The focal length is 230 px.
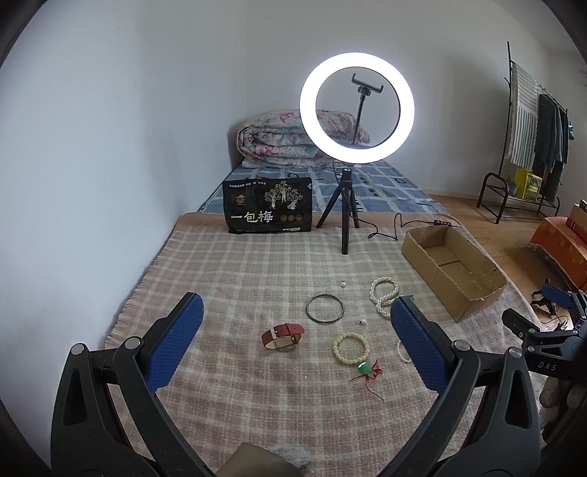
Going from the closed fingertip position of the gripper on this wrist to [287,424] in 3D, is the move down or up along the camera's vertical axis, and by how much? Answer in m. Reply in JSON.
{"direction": "down", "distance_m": 0.212}

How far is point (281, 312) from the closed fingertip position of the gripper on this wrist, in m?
0.27

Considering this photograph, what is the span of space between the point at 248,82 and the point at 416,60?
132.5 cm

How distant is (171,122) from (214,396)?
2.179 feet

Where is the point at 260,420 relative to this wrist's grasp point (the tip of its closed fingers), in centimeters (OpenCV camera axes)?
(-4.4, 20.9, 8.4)

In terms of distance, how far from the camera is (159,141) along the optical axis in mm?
489

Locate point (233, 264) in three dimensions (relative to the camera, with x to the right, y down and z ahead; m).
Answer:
(-0.138, 0.072, 0.489)

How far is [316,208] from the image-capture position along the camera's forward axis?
76.8 cm

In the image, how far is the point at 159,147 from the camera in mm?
492

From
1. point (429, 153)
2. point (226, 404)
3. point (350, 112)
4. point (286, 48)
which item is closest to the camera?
point (226, 404)

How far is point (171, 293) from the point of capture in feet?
1.30

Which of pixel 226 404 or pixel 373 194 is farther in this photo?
pixel 373 194

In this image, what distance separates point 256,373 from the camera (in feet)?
0.91

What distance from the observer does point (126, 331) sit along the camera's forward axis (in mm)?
299

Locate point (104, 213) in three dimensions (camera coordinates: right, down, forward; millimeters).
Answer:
(-361, -34, 314)

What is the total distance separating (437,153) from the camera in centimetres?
160.3

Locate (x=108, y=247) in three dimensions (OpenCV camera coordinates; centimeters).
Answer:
(-36.1, 3.0, 32.6)

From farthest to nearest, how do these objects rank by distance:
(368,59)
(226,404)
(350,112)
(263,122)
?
1. (350,112)
2. (263,122)
3. (368,59)
4. (226,404)

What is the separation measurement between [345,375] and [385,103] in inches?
70.12

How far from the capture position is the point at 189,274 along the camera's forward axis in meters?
0.45

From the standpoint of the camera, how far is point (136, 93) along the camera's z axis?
0.34m

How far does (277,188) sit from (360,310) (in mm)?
352

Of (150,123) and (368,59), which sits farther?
(150,123)

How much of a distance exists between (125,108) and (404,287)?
0.70 meters

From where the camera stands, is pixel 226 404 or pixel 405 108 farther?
pixel 405 108

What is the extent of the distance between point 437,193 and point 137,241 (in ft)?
7.27

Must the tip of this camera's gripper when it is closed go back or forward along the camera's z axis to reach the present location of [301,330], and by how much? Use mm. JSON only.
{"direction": "forward", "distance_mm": 176}
